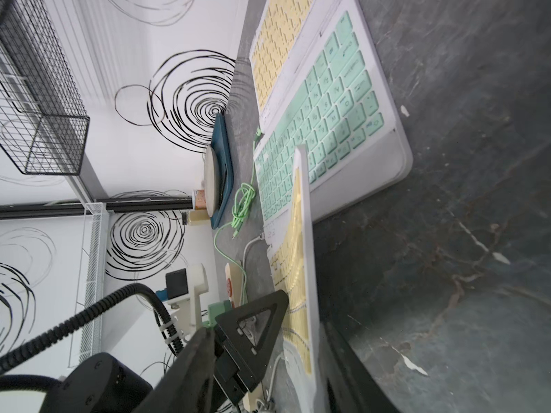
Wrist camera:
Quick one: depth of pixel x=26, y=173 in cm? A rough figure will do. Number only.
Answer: 41
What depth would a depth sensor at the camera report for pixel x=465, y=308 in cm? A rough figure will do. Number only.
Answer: 12
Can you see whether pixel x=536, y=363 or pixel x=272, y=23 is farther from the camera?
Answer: pixel x=272, y=23
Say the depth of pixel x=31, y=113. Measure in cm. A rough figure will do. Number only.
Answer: 46
